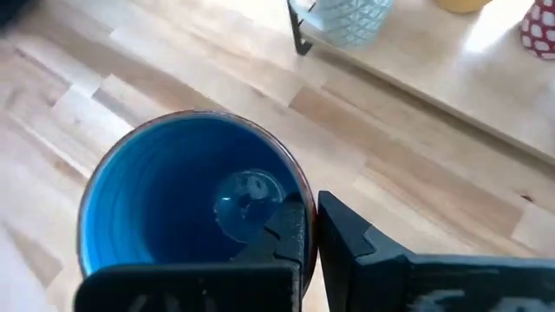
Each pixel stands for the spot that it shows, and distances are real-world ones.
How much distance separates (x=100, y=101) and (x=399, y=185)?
0.411 metres

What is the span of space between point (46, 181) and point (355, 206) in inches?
15.71

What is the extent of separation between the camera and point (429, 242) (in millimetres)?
304

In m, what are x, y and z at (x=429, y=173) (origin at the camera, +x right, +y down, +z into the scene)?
(0.169, 0.020, 0.322)

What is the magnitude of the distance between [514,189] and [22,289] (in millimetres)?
583

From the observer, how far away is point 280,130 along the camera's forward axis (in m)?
0.354

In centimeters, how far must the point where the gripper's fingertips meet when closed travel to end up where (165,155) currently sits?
6.8

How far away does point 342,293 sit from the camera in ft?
0.227

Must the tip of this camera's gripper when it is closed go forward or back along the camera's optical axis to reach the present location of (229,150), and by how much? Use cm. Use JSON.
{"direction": "forward", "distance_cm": 3.3}

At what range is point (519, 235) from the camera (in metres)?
0.296

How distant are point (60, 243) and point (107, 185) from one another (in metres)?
0.330

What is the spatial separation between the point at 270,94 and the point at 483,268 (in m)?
0.348

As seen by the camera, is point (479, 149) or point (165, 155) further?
point (479, 149)

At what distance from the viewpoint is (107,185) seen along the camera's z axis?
0.107 m

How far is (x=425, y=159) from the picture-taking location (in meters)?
0.326

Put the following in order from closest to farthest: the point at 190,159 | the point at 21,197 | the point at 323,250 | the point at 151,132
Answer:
the point at 323,250
the point at 151,132
the point at 190,159
the point at 21,197

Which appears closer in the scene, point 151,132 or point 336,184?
point 151,132

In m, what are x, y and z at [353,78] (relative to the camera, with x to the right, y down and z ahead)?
(0.091, -0.101, 0.361)

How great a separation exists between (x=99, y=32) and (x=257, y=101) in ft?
0.914

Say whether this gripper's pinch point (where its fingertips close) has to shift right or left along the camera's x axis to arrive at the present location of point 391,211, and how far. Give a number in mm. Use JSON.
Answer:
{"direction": "right", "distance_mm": 112}

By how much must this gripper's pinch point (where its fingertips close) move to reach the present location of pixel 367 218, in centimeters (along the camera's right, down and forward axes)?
(8.5, 5.2, 20.7)

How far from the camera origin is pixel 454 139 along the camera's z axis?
329 millimetres

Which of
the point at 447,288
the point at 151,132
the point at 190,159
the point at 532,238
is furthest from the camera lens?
the point at 532,238

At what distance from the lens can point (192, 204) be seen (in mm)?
151

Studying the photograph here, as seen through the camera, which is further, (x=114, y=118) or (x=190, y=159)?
(x=114, y=118)

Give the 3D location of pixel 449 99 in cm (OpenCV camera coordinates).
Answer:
(17.6, -6.1, 29.5)

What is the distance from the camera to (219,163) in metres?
0.150
